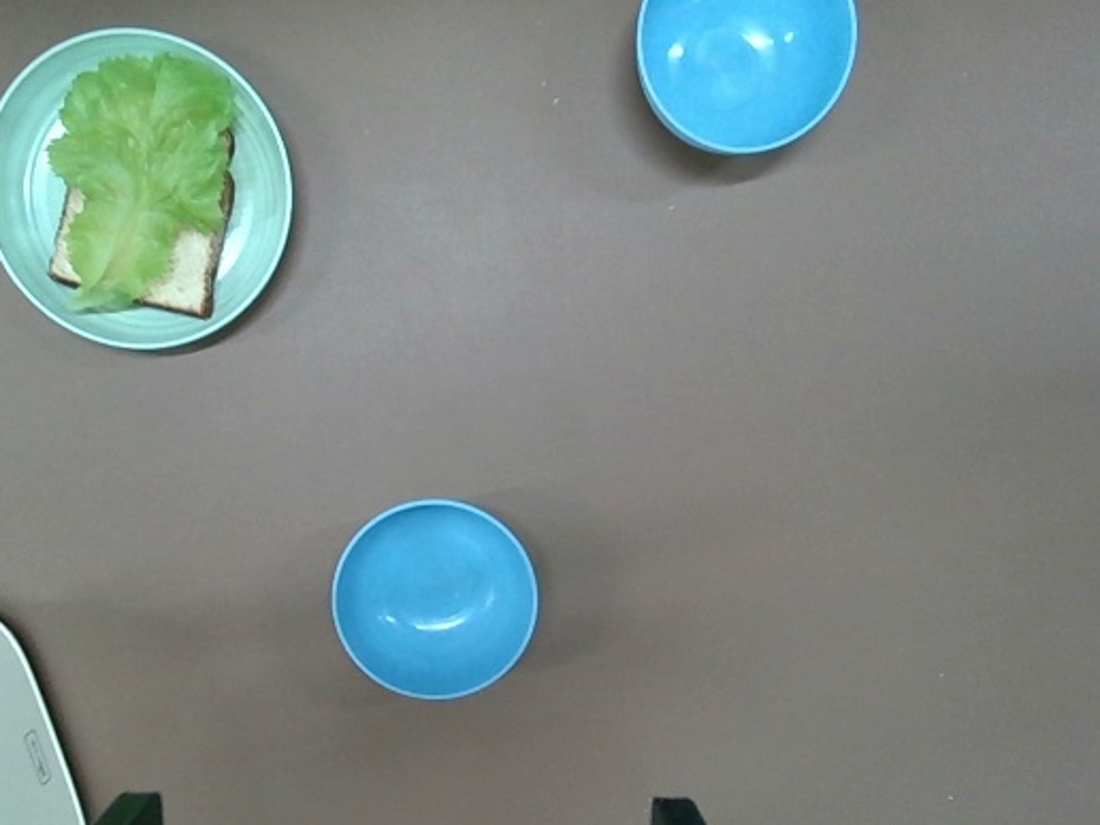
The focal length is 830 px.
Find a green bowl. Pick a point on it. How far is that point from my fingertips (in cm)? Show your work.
Where the fingertips would meet: at (410, 816), depth ≈ 16.4 cm
Green bowl: at (22, 190), depth ≈ 54.1 cm
Ahead = object depth − fingertip depth = 54.1 − 16.4 = 37.7 cm
Right of the fingertips ≈ -28.1 cm
Down from the fingertips ≈ -26.9 cm
Total distance = √(ahead² + right² + down²) = √(37.7² + (-28.1)² + (-26.9)²) = 54.2 cm
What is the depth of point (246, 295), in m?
0.55
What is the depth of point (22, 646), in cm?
59.4
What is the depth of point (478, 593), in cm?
58.3
